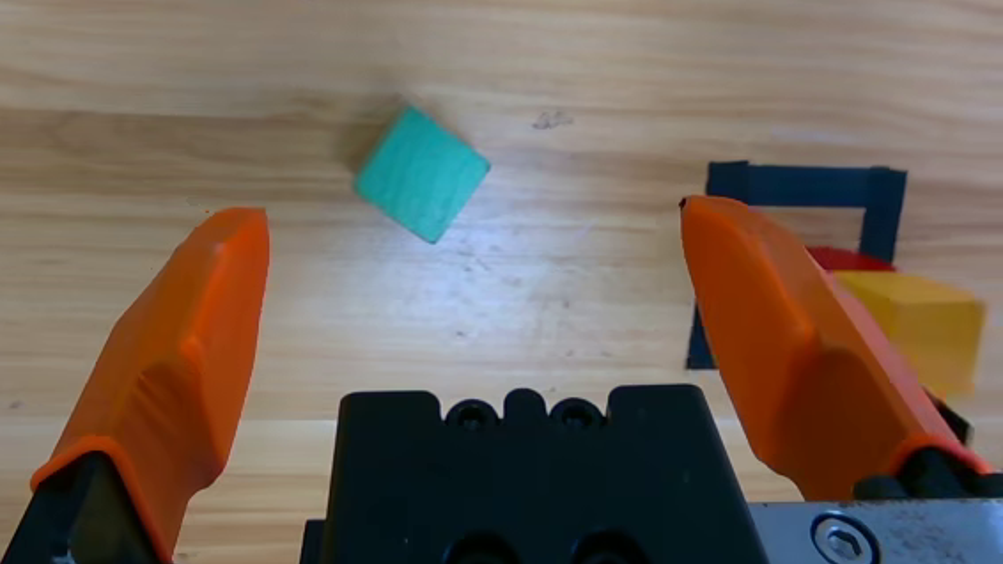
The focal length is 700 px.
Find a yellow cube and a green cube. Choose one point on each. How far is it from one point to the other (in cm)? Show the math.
Yellow cube: pixel (929, 318), depth ≈ 26.1 cm
Green cube: pixel (422, 174), depth ≈ 27.3 cm
Gap across the image ≈ 20.0 cm
Depth gap = 27.3 - 26.1 = 1.2 cm
Total distance = √(gap across the image² + depth gap²) = √(20.0² + 1.2²) = 20.0 cm
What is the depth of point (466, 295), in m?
0.324
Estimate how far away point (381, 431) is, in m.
0.077
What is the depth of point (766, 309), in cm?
10.5
